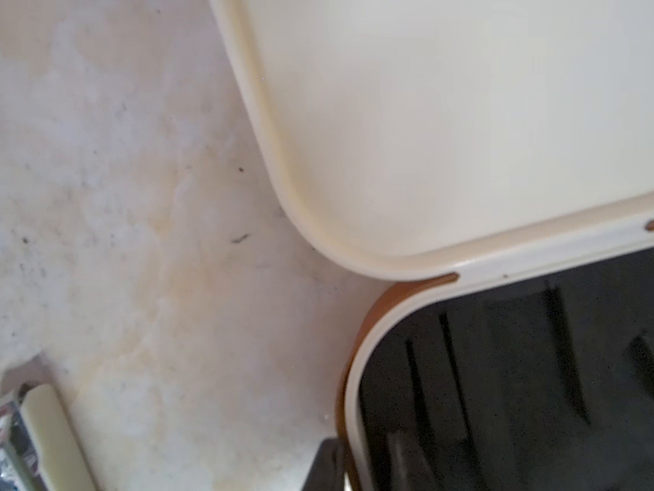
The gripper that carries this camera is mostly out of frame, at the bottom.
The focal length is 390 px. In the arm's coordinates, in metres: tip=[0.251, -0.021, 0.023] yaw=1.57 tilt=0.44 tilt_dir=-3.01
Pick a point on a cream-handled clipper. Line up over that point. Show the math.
Cream-handled clipper: pixel (23, 463)
Spot straight below the gripper: (364, 469)
Error right in the picture ≈ -0.092 m
Error up in the picture ≈ -0.004 m
Picture right, in the arm's axes = (cos(yaw), sin(yaw)) = (cos(1.57), sin(1.57)) = (0.001, 1.000)
Picture up, in the arm's axes = (-sin(yaw), cos(yaw)) = (-1.000, 0.001)
Move = error right × picture right + error up × picture up = -0.092 × (0.001, 1.000) + (-0.004) × (-1.000, 0.001) = (0.004, -0.092) m
Target = tip + move = (0.251, -0.021) + (0.004, -0.092) = (0.255, -0.113) m
Length of the move = √(0.004² + (-0.092)²) = 0.092 m
Lined up to begin with (within 0.02 m)? 0.092 ≥ 0.02, so no
